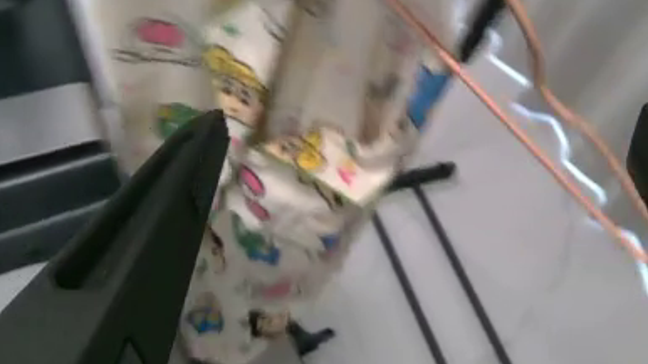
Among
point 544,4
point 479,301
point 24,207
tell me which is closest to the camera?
point 24,207

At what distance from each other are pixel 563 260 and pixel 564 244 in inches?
2.10

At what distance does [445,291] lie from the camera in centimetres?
123.5

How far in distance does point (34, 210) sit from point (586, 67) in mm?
1448

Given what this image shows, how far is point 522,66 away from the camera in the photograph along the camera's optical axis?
64.46 inches

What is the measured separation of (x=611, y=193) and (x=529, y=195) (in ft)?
0.72

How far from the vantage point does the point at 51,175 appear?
0.35m

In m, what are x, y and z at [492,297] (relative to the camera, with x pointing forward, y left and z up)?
(1.254, -0.394, -0.269)

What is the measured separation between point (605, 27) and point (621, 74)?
134 millimetres

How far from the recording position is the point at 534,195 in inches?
57.12

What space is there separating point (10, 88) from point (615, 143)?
4.603ft

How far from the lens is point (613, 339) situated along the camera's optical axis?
126.2 centimetres

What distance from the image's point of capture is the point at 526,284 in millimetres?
1293

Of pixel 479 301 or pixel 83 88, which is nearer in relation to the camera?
pixel 83 88

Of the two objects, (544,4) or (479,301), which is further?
(544,4)

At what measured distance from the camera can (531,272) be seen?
1.31 meters

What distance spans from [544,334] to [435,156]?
0.52m

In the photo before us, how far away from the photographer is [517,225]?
4.536 feet

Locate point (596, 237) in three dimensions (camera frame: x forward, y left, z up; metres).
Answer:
(1.411, -0.739, -0.152)

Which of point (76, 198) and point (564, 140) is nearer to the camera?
point (76, 198)

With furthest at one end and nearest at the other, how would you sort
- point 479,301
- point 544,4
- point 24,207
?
1. point 544,4
2. point 479,301
3. point 24,207

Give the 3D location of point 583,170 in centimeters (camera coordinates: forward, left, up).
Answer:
(149.6, -74.9, 3.2)

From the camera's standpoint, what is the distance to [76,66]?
0.39m
